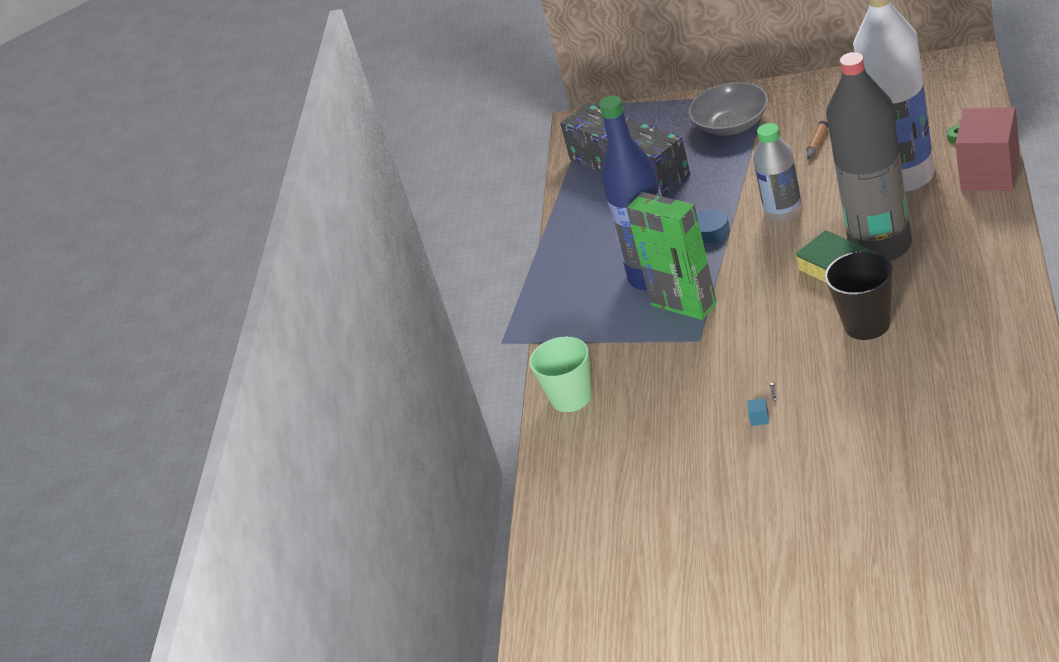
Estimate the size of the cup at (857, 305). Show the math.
Real size ≈ 11.6 cm
Edges: (856, 338), (859, 251)
Apparent size = sqrt((859 - 856)^2 + (338 - 251)^2) = 87 px
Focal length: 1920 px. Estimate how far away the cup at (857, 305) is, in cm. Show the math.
Depth = focal length * real size / apparent size = 1920 * 11.6 / 87 = 256.0 cm
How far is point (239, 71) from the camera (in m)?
5.18
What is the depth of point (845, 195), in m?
2.62
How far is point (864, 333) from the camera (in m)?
2.55
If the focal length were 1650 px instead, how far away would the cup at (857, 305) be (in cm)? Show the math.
Depth = focal length * real size / apparent size = 1650 * 11.6 / 87 = 220.0 cm
